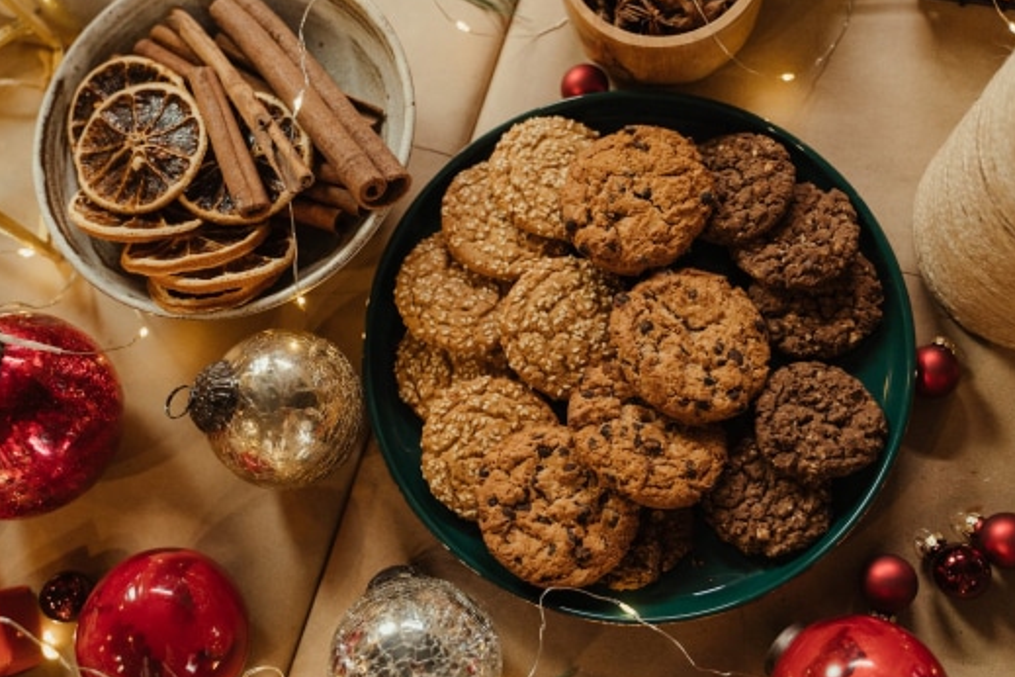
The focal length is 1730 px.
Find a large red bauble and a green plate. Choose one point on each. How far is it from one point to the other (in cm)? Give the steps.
Large red bauble: at (163, 636), depth: about 79.4 cm
Green plate: at (712, 554), depth: about 80.5 cm
Difference across the image: about 25.7 cm
Depth difference = 80.5 - 79.4 = 1.1 cm
Straight-line distance = sqrt(difference across the image^2 + depth difference^2) = sqrt(25.7^2 + 1.1^2) = 25.7 cm
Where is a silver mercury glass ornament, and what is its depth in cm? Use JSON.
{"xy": [278, 407], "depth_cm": 78.7}
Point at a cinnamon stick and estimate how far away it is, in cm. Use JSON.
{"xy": [329, 92], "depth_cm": 82.7}
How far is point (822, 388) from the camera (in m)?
0.773
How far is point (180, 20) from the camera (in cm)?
84.5
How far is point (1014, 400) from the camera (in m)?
0.834
